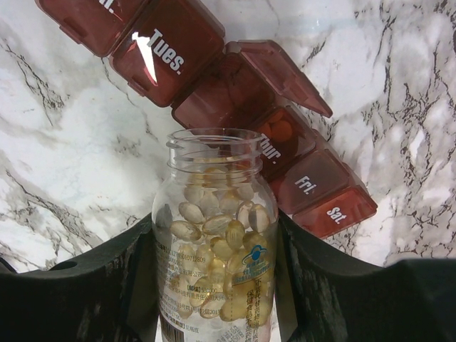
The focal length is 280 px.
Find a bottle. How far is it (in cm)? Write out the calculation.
Position in the image: (214, 209)
Edge pixels: (155, 235), (276, 235)
Span in pixels = 276 - 155 = 121 px
Real span ≈ 4.5 cm
Depth = focal length · real span / span in pixels = 280 · 4.5 / 121 = 10.4 cm
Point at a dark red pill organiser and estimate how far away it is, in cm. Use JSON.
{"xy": [165, 45], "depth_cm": 10.0}
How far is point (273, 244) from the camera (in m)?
0.105
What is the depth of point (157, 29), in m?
0.097
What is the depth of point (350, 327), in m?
0.051
